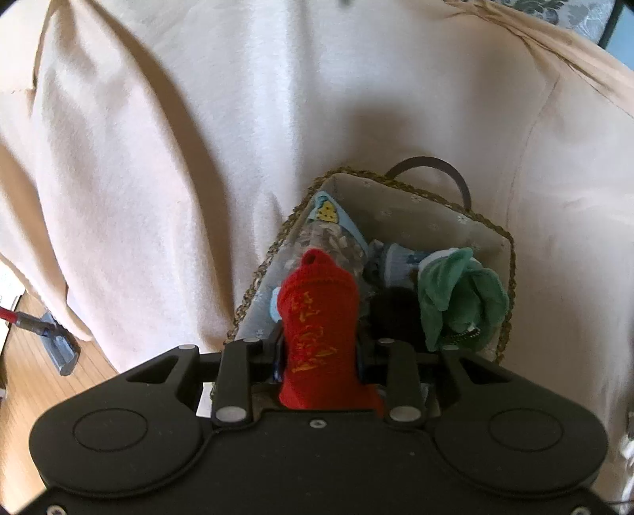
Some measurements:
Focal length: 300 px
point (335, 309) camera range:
0.113m.
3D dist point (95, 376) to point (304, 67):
0.902m.
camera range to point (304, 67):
0.229m.
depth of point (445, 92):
0.282m.
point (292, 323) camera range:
0.113m.
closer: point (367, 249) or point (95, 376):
Point (367, 249).
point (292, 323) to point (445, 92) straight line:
0.321m.
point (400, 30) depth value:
0.239m.
